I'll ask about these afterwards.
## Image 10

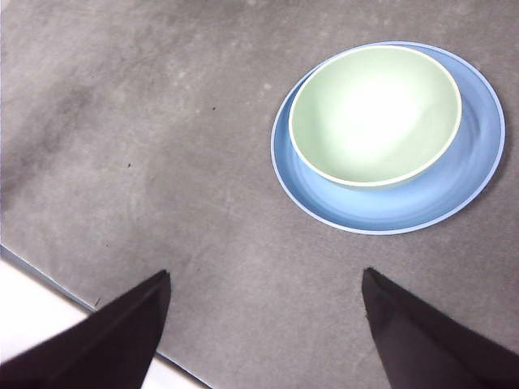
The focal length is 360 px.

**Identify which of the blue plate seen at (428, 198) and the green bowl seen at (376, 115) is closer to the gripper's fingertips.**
the blue plate

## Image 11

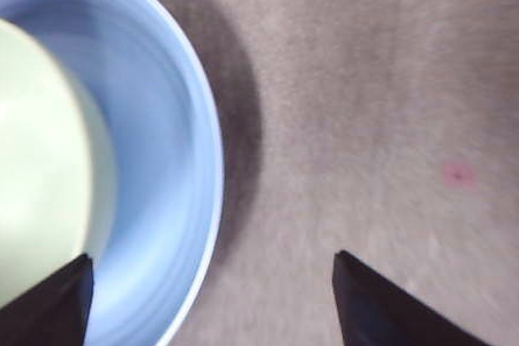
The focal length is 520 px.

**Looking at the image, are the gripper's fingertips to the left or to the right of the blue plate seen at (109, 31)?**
right

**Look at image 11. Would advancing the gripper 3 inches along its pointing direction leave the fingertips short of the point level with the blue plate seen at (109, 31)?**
yes

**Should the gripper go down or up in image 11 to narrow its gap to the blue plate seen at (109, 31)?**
up

